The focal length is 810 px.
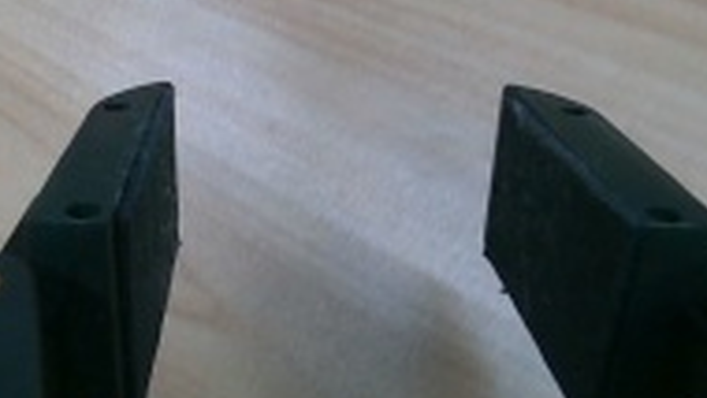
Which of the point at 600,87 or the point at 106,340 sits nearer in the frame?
the point at 106,340

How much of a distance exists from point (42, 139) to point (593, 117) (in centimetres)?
8.8

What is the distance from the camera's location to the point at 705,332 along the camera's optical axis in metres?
0.077

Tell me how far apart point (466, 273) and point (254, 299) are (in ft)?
0.106

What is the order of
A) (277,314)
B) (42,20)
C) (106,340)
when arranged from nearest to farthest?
1. (106,340)
2. (277,314)
3. (42,20)

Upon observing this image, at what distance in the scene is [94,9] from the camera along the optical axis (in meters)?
0.144

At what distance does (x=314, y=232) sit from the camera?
0.128 metres

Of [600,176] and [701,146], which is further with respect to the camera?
[701,146]

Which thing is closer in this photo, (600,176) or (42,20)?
(600,176)

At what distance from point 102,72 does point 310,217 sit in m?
0.046

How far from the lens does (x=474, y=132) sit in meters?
0.137

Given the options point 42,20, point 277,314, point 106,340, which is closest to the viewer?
point 106,340

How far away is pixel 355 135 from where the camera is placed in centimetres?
13.6

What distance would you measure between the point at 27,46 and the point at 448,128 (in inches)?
3.01

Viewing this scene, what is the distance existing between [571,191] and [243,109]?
6.6 centimetres

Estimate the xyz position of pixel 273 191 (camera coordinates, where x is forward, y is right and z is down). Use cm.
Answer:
(13.1, -1.3, -0.1)

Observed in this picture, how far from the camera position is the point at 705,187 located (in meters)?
0.135

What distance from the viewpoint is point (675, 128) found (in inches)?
5.48

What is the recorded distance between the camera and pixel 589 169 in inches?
3.35

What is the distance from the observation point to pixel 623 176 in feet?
0.273

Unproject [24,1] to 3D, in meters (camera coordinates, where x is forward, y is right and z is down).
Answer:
(0.144, -0.062, -0.037)

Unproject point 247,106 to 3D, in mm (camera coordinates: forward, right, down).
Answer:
(137, -18, -16)

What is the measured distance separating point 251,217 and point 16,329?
0.067m
